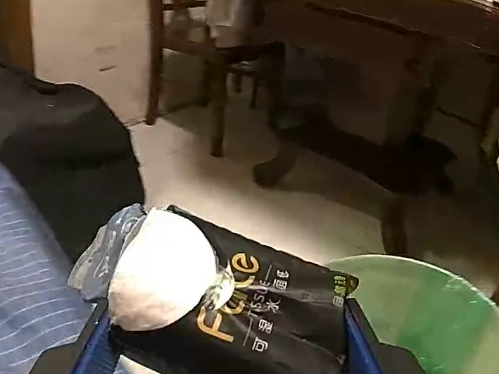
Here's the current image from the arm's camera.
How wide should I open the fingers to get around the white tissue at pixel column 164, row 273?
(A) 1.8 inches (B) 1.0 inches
(B) 1.0 inches
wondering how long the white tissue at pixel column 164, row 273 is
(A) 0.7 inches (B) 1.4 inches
(B) 1.4 inches
